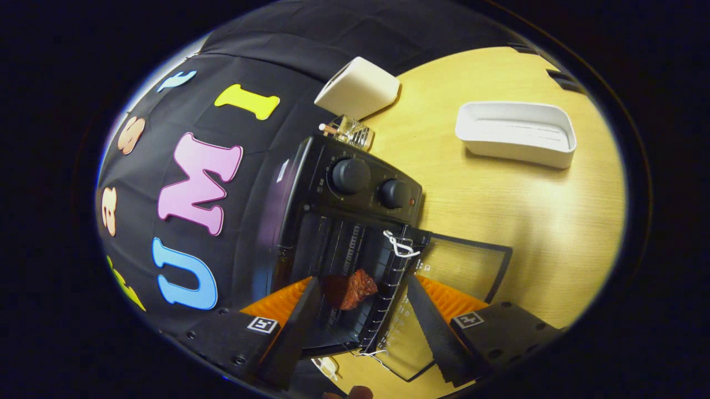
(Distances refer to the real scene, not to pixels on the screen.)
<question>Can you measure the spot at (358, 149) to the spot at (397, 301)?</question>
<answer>252 millimetres</answer>
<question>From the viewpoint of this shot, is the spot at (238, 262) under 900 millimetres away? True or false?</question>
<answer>true</answer>
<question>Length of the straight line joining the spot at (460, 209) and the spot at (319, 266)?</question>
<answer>284 millimetres</answer>
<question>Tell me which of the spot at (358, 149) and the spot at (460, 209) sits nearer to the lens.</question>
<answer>the spot at (358, 149)</answer>
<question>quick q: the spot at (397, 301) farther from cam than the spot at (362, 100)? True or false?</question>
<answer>false</answer>
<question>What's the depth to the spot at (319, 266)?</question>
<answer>343 millimetres</answer>
